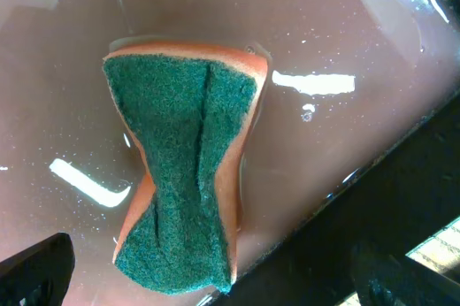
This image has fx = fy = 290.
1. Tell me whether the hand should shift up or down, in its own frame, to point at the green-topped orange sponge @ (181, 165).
up
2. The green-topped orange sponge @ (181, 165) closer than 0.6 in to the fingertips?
no
